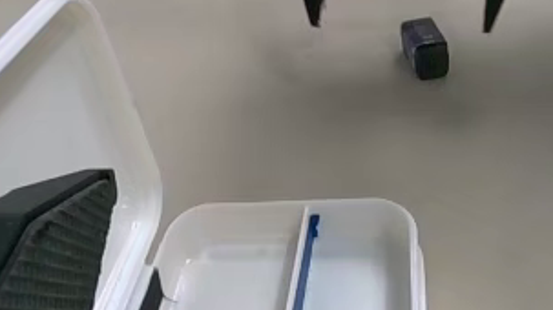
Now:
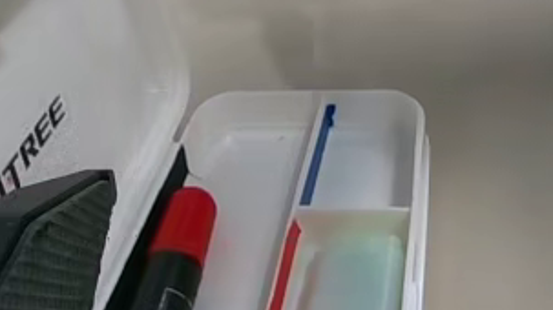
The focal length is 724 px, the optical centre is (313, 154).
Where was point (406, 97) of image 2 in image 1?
[394, 206]
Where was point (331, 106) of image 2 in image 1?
[314, 217]
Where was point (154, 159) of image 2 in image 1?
[125, 287]
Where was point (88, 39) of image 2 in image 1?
[49, 166]
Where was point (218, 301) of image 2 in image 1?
out of view
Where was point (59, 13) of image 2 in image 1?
[16, 144]
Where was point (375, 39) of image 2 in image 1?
[355, 135]
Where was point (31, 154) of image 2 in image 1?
out of view
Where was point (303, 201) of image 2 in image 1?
out of view
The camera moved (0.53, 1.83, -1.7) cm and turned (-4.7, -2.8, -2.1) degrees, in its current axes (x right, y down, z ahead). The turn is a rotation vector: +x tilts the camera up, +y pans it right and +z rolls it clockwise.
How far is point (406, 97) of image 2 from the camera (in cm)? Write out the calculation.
In image 1: (394, 206)
Lens distortion: small
Without the rotation = (394, 206) rotated by (4.7, 2.8, 2.1) degrees = (429, 150)
Shift in y = 150 - 97 = 53 px
Pixels from centre = 150 - 154 = -4 px
Depth = (focal length · move down - pixels from centre · move ahead) / shift = (724 · 1.83 - (-4) · (-1.7)) / 53 = (1324.92 - 6.8) / 53 = 1318.12 / 53 = 24.9 cm
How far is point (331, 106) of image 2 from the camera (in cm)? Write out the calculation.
In image 1: (314, 217)
Lens distortion: small
Without the rotation = (314, 217) rotated by (4.7, 2.8, 2.1) degrees = (348, 158)
Shift in y = 158 - 106 = 52 px
Pixels from centre = 158 - 154 = 4 px
Depth = (focal length · move down - pixels from centre · move ahead) / shift = (724 · 1.83 - 4 · (-1.7)) / 52 = (1324.92 - (-6.8)) / 52 = 1331.72 / 52 = 25.6 cm
